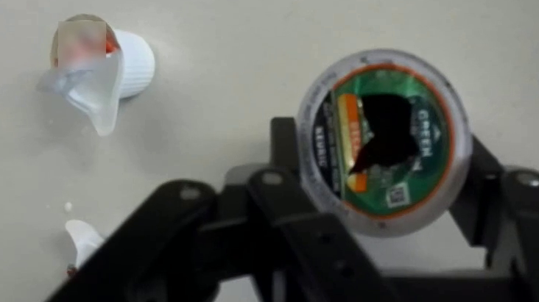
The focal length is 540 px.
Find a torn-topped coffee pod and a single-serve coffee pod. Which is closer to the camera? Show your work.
Torn-topped coffee pod: at (100, 73), depth ≈ 19.6 cm
Single-serve coffee pod: at (384, 133), depth ≈ 14.5 cm
Comparison: 14.5 < 19.6
Closer: single-serve coffee pod
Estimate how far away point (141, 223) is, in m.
0.11
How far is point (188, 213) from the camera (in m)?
0.11
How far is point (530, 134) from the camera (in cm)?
17.4
